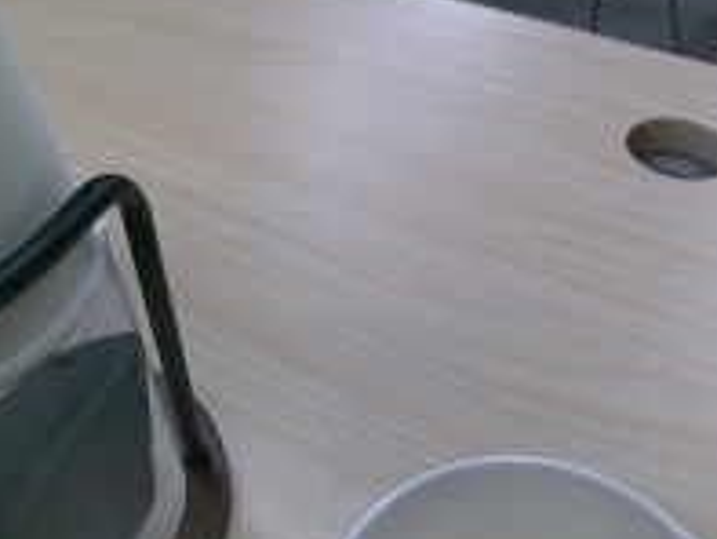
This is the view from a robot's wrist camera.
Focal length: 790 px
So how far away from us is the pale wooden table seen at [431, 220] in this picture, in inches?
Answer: 13.3
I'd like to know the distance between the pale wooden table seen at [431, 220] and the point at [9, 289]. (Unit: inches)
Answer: 8.9
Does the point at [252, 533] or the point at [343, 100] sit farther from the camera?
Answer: point at [343, 100]
